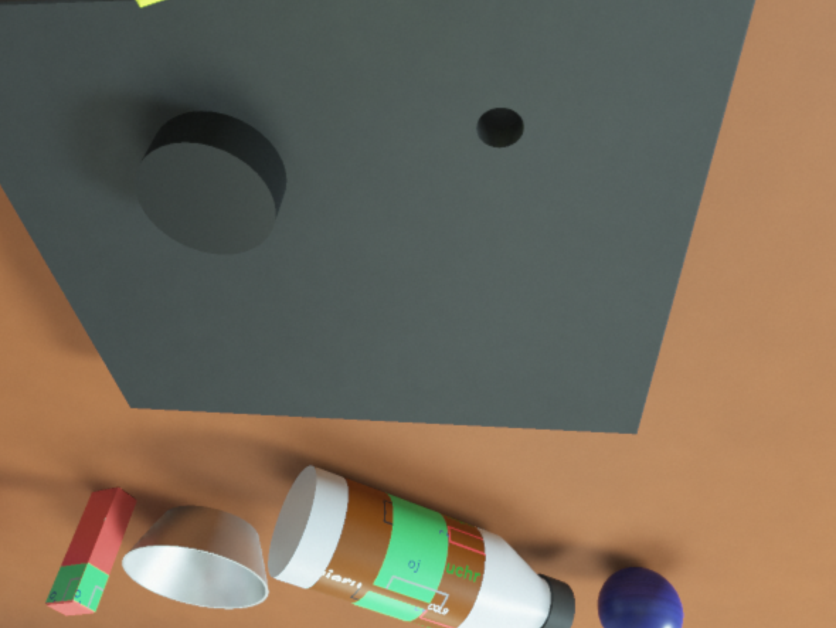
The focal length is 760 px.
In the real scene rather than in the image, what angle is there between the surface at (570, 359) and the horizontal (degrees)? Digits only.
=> 0
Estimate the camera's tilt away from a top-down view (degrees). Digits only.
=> 48
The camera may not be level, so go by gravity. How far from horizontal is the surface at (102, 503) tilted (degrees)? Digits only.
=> 90
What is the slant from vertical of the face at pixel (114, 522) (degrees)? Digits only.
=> 0
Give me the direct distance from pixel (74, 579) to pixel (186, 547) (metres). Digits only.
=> 0.05
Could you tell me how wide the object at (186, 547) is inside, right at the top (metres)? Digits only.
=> 0.07
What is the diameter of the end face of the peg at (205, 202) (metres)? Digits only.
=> 0.04
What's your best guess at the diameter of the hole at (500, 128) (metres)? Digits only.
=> 0.01
